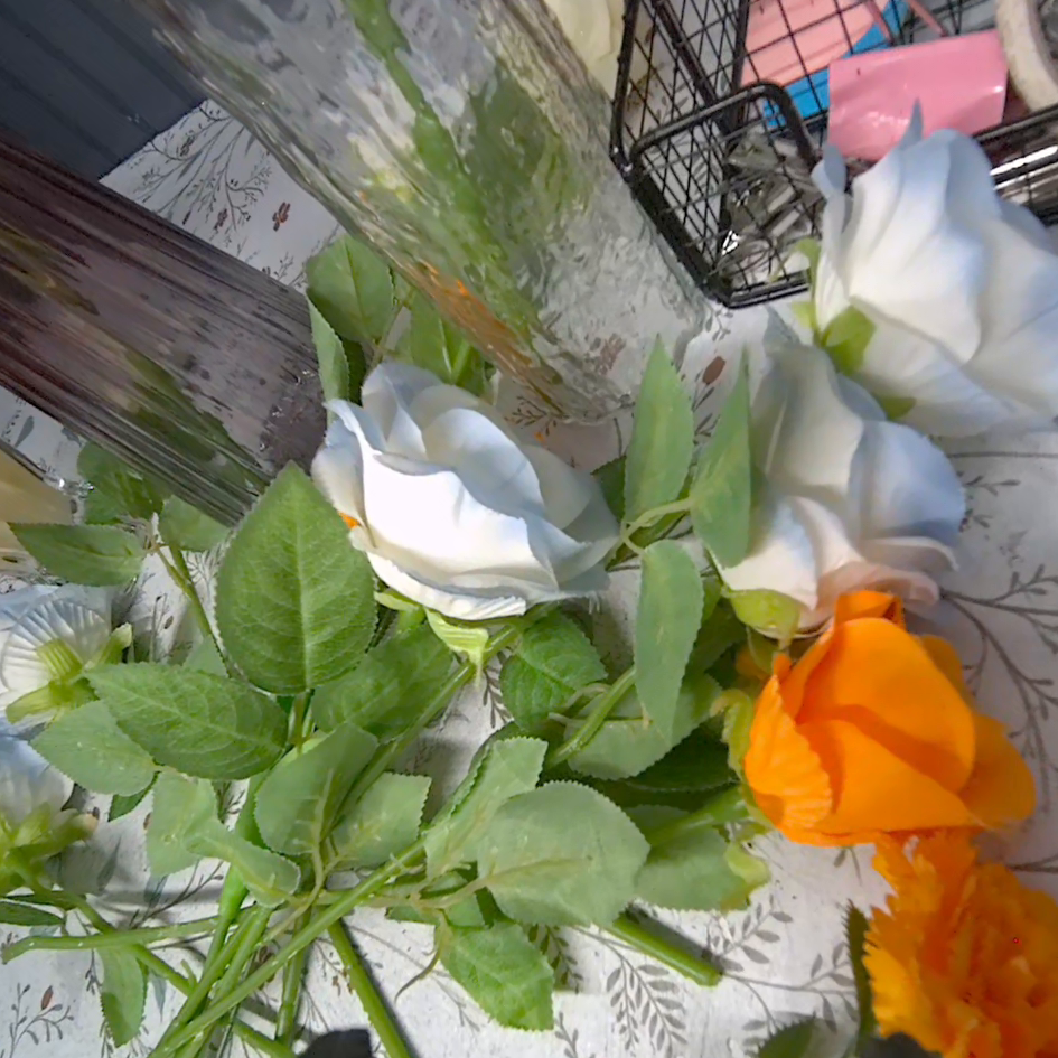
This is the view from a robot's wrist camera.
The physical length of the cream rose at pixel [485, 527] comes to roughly 8 centimeters.
